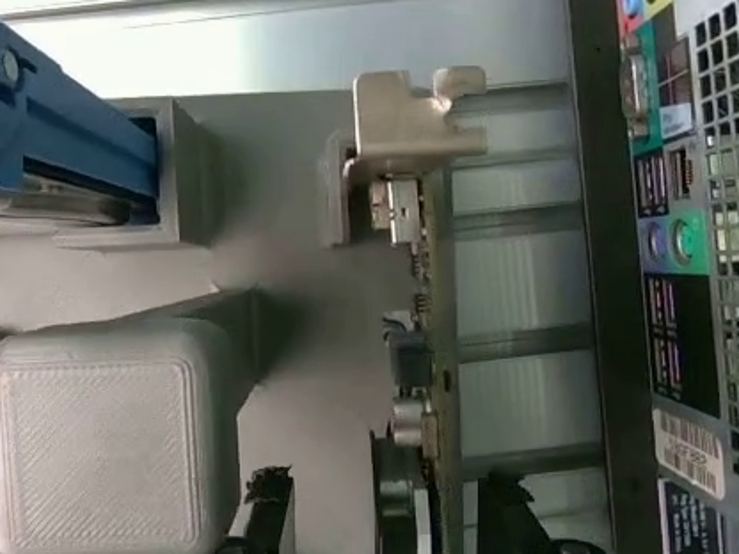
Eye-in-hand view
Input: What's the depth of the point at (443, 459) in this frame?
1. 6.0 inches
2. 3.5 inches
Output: 1
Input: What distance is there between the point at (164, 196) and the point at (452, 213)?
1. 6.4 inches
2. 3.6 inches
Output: 2
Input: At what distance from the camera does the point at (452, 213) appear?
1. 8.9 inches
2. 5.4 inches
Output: 1
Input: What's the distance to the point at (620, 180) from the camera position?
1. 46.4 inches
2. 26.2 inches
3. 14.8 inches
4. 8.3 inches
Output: 4
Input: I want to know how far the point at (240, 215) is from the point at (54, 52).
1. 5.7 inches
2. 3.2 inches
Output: 2
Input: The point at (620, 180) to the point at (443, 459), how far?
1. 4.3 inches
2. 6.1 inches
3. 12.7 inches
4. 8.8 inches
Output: 1
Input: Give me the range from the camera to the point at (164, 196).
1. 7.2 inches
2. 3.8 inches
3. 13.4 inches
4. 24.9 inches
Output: 1
